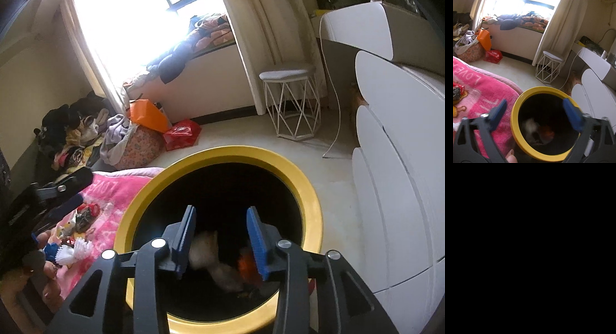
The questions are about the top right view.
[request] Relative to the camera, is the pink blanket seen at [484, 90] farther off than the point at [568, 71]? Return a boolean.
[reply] false
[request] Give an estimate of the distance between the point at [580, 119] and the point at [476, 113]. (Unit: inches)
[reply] around 9.7in
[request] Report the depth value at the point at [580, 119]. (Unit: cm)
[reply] around 6.9cm
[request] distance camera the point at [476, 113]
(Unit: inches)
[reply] around 6.4in
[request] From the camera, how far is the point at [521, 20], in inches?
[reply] around 39.1in
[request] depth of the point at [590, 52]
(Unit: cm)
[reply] around 60.7cm
